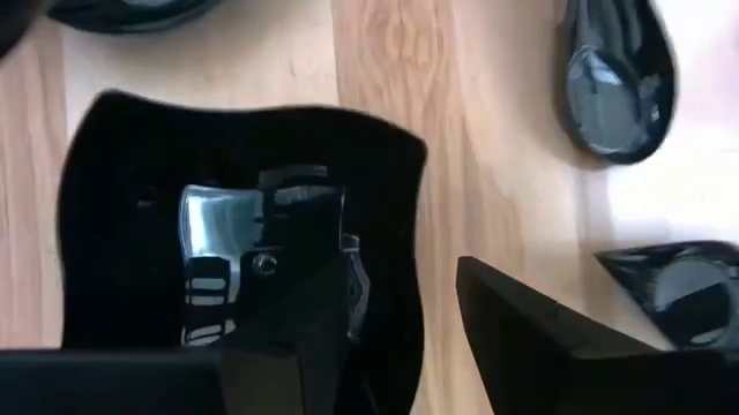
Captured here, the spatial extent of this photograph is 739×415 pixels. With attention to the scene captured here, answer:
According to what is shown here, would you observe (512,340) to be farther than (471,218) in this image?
No

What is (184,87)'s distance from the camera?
0.12 m

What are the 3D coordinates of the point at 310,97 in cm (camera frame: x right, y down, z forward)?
(-2.1, -3.9, 12.6)

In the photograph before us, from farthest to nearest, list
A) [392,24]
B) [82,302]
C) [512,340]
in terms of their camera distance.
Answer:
[392,24], [82,302], [512,340]

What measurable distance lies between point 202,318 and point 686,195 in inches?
7.47

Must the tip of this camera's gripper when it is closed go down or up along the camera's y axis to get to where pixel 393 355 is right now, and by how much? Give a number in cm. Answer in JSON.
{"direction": "down", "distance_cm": 3.0}

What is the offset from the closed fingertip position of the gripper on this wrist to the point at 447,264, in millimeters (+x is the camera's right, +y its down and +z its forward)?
(17, 0, 24)

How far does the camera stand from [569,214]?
142 millimetres

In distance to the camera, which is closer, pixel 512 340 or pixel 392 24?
pixel 512 340

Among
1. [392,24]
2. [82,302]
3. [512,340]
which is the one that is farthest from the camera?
[392,24]

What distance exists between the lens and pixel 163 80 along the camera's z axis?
4.68 inches

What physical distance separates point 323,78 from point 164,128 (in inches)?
2.11

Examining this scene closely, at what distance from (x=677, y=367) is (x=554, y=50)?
0.449 ft

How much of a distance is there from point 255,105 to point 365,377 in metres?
0.10

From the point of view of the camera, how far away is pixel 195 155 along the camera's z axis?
4.62 inches

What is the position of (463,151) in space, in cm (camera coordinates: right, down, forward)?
(3.3, -2.2, 13.6)

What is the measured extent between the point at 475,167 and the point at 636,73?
70mm

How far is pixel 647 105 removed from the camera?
139mm

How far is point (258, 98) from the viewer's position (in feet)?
0.41

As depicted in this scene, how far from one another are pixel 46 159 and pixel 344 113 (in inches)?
3.64

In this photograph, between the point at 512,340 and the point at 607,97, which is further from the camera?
the point at 607,97

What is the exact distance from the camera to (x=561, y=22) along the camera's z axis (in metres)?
0.14

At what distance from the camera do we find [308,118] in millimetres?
125

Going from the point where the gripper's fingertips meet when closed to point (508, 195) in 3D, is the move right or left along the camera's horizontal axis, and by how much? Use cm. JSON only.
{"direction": "right", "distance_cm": 4.0}

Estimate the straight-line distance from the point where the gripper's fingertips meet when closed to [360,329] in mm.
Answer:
29

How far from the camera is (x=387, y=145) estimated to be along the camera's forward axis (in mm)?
130

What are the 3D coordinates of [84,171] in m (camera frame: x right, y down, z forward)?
(-0.088, -0.012, 0.113)
